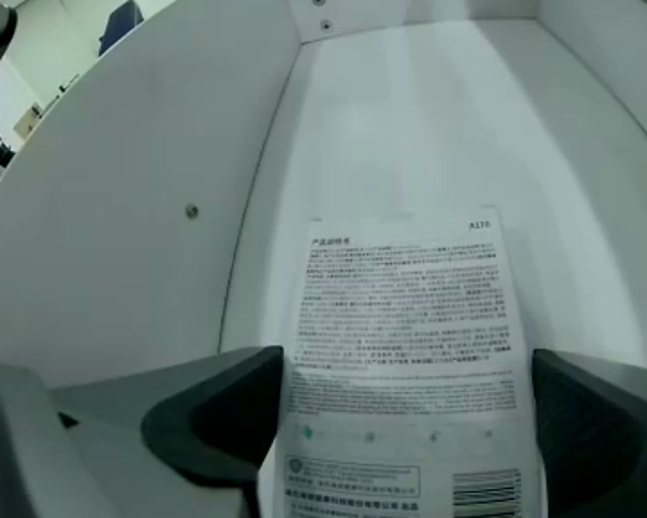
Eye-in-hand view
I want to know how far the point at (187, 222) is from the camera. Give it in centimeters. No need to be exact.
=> 14 centimeters
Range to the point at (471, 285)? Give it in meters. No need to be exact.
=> 0.08 meters
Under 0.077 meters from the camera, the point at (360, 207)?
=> Nope
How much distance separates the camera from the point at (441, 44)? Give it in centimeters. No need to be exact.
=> 19 centimeters
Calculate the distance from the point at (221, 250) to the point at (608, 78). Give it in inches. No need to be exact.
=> 12 inches
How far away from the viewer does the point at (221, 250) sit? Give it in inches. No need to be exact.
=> 7 inches
